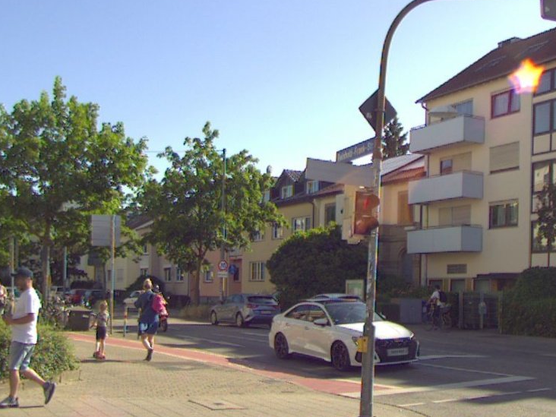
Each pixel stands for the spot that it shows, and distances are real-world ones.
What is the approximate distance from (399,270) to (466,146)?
8400mm

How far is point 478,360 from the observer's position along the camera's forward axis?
16.0 meters

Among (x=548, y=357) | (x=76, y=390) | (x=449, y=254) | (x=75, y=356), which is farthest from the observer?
(x=449, y=254)

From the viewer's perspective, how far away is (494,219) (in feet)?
127

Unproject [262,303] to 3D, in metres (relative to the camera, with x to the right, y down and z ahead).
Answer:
(-0.65, 3.76, 30.42)

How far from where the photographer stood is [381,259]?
150 ft

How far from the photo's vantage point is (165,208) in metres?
45.4

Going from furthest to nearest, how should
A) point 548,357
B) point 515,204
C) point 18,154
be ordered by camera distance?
point 515,204
point 18,154
point 548,357

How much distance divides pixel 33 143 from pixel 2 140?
1.27m

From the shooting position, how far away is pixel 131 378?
11839 millimetres

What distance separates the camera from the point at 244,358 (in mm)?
16107

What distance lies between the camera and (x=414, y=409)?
9.95 m

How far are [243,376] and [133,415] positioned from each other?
4.15 metres

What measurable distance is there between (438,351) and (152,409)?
34.2ft

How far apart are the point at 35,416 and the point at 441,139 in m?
35.5

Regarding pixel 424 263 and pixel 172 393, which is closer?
pixel 172 393

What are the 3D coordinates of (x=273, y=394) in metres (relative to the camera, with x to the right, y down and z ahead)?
(-0.08, 2.68, 11.00)

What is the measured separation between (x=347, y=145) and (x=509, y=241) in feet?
96.1

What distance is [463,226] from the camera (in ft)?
128

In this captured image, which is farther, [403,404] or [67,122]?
[67,122]

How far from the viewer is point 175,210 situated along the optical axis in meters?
39.1

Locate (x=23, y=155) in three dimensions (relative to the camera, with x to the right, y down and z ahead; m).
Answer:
(-10.46, -2.05, 30.95)

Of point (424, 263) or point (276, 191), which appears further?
point (276, 191)
